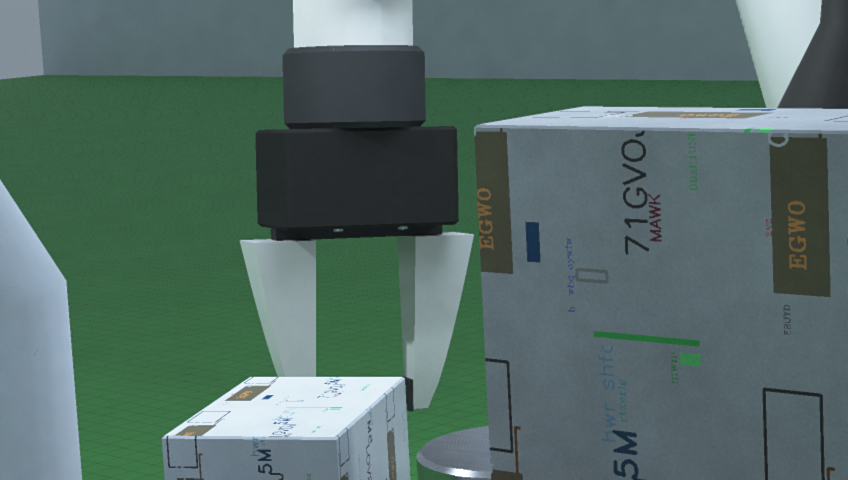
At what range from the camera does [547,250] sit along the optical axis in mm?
567

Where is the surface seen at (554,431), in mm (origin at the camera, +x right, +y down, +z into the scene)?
(38, 55, 575)

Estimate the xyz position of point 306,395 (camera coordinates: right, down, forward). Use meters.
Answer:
(-0.042, 0.055, 0.709)

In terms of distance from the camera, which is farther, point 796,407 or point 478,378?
point 478,378

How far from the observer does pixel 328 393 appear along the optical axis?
2.329ft

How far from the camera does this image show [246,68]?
5.342 meters

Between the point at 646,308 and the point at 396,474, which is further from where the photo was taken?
the point at 396,474

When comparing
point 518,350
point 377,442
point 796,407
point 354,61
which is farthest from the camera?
point 354,61

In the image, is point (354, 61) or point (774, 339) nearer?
point (774, 339)

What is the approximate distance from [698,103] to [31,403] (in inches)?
130.12

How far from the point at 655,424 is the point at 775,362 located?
43mm

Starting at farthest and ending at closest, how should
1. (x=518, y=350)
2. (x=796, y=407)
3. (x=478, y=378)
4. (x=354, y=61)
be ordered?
(x=478, y=378)
(x=354, y=61)
(x=518, y=350)
(x=796, y=407)

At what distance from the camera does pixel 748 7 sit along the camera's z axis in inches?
41.96

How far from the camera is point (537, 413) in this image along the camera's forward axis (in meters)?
0.578

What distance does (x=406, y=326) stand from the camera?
1.033m

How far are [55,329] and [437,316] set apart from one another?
1.633 feet

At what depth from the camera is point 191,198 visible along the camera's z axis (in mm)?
2692

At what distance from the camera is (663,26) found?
4.393 metres

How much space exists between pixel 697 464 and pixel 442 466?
249mm

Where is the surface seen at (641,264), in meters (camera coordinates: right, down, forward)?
(0.060, 0.007, 0.548)

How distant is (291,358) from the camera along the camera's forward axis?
1.001 meters

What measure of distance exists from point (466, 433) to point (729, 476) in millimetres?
302

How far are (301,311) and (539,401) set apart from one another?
43.3 cm
